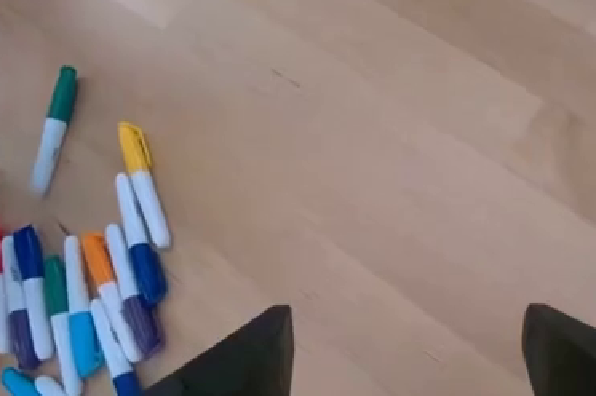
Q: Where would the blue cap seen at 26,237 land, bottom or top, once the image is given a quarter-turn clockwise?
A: top
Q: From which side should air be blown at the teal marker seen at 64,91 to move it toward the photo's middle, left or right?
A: left
